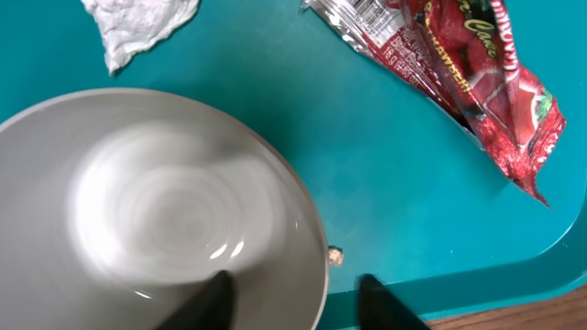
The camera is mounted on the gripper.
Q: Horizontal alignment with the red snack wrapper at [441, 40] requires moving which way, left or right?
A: right
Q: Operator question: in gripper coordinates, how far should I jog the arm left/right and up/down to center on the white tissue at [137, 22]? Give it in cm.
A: 5.9 to the left and 7.2 up
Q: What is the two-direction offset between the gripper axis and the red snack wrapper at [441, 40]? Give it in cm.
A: 4.9 to the right and 6.7 up
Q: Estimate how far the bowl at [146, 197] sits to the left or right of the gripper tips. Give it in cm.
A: 6.4 to the left
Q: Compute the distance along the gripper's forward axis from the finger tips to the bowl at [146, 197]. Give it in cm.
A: 4.7
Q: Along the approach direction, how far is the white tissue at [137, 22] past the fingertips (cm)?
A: 6.0
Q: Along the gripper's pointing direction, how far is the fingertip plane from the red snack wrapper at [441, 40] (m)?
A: 0.043
